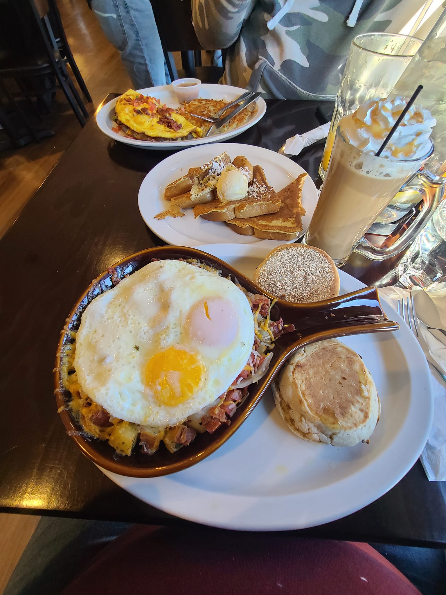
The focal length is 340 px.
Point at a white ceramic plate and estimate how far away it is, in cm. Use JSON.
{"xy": [298, 465], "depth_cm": 24.9}
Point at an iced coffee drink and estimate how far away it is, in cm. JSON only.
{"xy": [366, 172], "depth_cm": 28.6}
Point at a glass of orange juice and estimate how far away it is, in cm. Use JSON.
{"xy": [368, 76], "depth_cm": 39.0}
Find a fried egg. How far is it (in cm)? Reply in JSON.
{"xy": [163, 344], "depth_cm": 26.1}
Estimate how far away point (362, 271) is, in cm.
37.1
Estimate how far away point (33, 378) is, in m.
0.293
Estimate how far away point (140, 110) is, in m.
0.565
